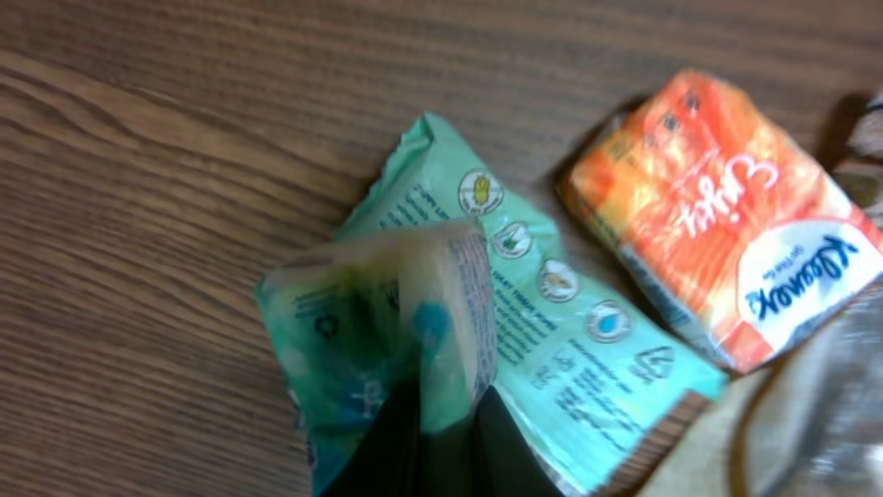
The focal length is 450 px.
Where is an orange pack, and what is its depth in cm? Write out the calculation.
Pixel: (742, 240)
Opposite edges: (632, 116), (816, 325)
Apparent span = √((816 - 632)² + (325 - 116)²) = 278 px
Real span ≈ 8.1 cm
Depth = focal length × real span / apparent span = 450 × 8.1 / 278 = 13.1 cm
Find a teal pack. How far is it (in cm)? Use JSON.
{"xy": [596, 373], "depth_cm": 11.8}
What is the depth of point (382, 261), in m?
0.085
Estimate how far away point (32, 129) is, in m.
0.142
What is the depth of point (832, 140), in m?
0.155
